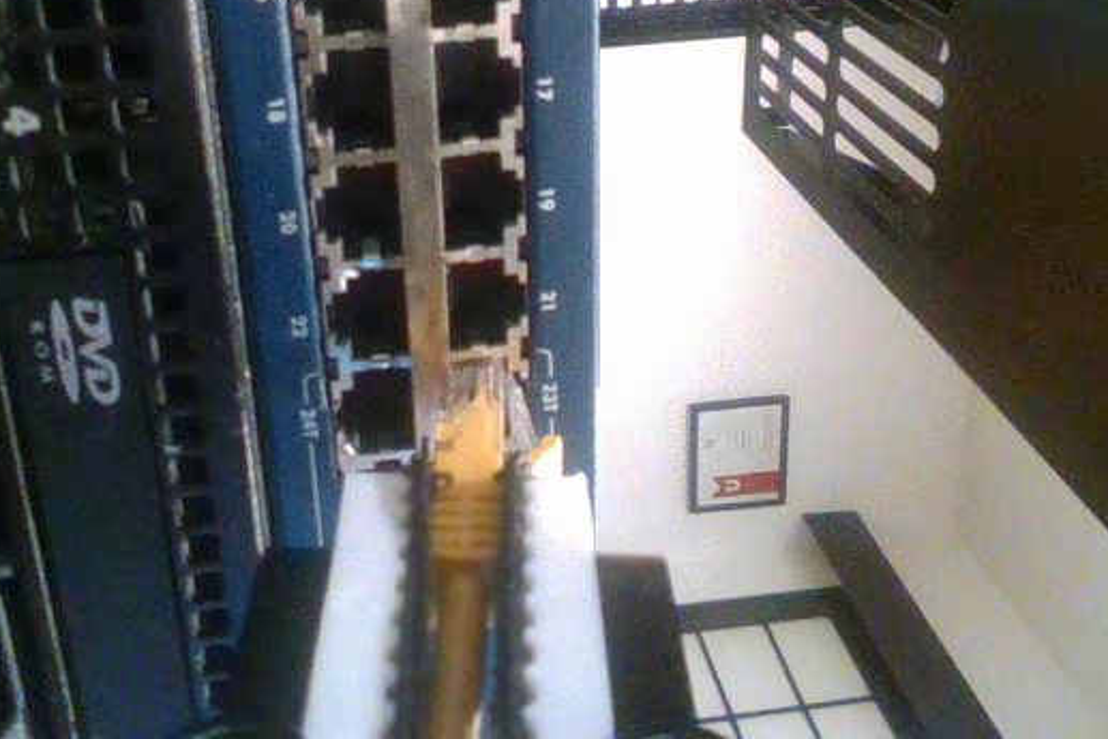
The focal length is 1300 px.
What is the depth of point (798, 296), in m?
3.228
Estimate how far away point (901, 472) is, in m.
3.581
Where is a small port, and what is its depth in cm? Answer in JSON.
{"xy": [485, 198], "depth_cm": 15.9}
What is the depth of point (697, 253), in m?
3.127
